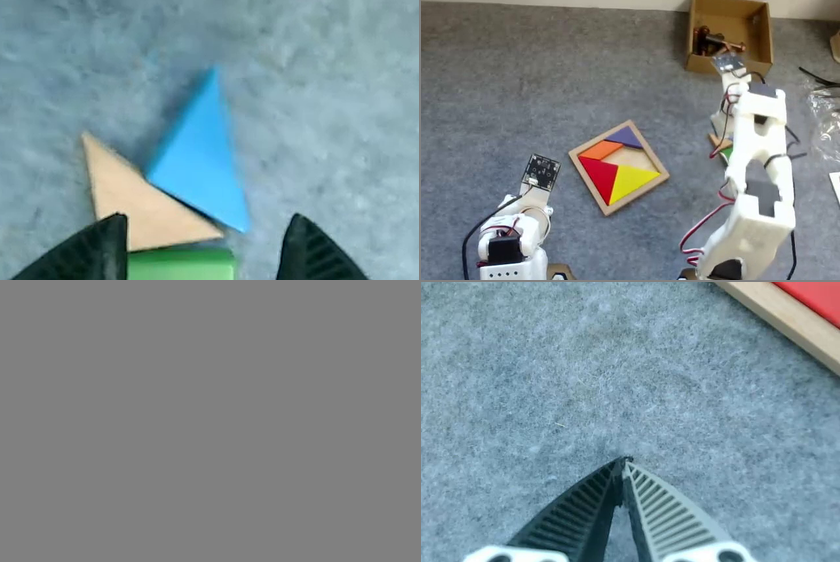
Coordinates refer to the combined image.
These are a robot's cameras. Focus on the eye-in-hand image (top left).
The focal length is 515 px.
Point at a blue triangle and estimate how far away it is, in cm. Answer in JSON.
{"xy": [201, 151], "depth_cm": 13.9}
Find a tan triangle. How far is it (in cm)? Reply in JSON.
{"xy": [132, 200], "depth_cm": 14.2}
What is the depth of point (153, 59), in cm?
14.2
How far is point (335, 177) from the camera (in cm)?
15.4
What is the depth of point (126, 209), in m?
0.143
